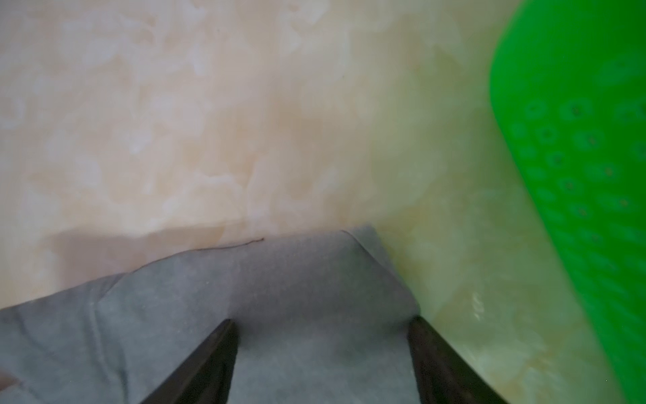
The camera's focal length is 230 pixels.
the spot at pixel x=321, y=166 camera depth:
10.2cm.
the spot at pixel x=130, y=191 observed depth:
11.1cm.
Euclidean distance the spot at pixel x=321, y=211 to the spot at pixel x=197, y=322:
7.1cm.
the spot at pixel x=321, y=211 z distance from camera:
10.2cm.
